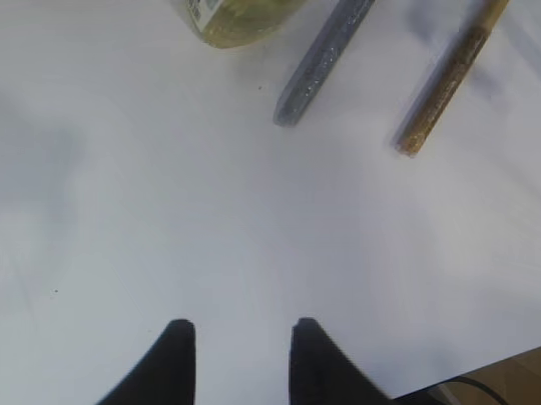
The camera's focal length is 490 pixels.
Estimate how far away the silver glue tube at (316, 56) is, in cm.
31.6
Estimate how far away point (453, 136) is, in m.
0.35
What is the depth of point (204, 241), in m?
0.31
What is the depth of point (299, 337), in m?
0.11
